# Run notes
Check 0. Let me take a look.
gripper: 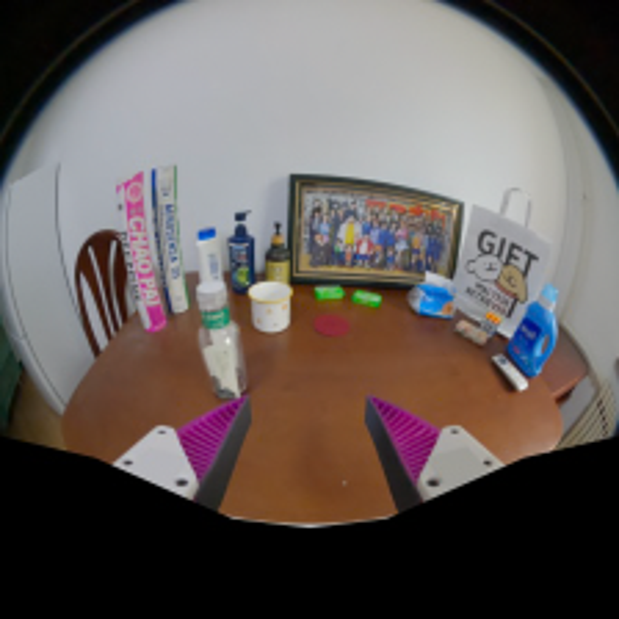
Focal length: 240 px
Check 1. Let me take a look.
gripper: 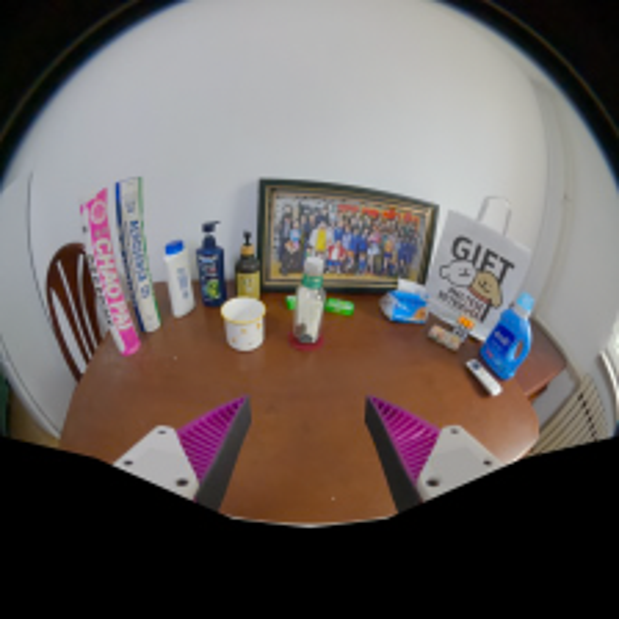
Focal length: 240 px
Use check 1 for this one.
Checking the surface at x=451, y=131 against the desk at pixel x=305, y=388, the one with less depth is the desk at pixel x=305, y=388.
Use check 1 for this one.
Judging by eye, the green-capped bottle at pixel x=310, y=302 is 19.3 in from the camera.
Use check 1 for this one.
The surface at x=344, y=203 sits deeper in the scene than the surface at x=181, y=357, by 7.8 in.
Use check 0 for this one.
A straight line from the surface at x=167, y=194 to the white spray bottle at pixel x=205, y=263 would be 8.6 in long.
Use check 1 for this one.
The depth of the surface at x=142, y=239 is 16.3 in.
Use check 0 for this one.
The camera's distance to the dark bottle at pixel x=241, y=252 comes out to 24.4 in.
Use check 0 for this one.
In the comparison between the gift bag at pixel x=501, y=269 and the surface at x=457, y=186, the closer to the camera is the gift bag at pixel x=501, y=269.
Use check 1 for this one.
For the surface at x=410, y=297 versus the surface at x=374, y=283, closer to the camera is the surface at x=410, y=297.
